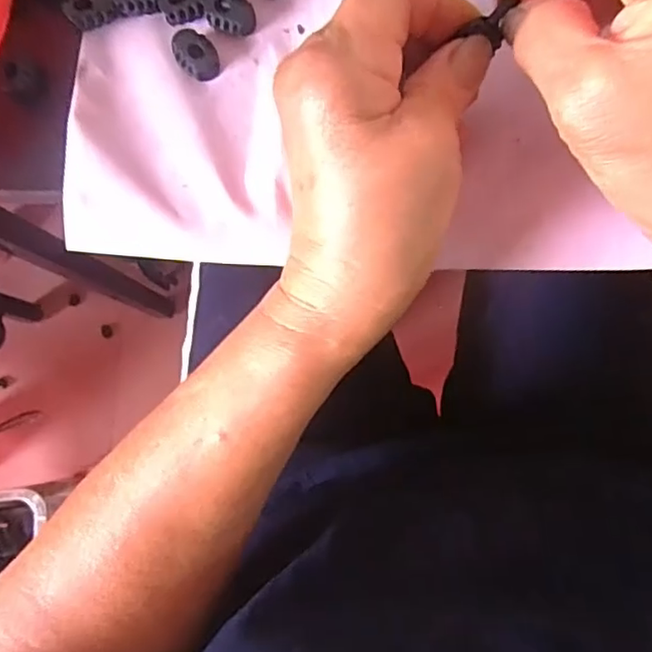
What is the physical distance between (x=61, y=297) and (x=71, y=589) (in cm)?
93.6

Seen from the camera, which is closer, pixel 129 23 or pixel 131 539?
pixel 131 539

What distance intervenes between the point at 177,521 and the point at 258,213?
0.429 feet

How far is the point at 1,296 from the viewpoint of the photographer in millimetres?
1009

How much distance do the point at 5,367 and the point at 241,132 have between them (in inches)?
39.40

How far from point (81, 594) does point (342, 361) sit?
0.136 metres

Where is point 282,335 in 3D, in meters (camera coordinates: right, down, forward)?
(-0.015, 0.003, 0.210)

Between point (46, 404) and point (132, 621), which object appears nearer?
point (132, 621)

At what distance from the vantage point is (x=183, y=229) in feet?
0.864

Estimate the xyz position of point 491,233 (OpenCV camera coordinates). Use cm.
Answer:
(7.1, -4.0, 25.1)

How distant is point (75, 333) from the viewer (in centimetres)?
111.5

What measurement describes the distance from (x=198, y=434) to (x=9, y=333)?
37.77 inches

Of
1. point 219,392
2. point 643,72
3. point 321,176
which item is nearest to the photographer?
point 643,72

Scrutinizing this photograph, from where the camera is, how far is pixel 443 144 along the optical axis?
7.29 inches

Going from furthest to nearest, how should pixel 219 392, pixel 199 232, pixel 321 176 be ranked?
pixel 199 232 → pixel 219 392 → pixel 321 176

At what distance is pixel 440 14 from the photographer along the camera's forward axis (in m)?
0.211

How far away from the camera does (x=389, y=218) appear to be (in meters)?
0.189

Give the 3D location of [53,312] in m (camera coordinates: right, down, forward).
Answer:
(-0.481, -0.023, 1.079)

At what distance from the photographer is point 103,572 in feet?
0.761

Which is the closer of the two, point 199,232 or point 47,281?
point 199,232

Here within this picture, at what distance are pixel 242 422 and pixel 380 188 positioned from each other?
3.84 inches

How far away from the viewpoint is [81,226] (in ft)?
0.872

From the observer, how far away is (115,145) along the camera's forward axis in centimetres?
26.7
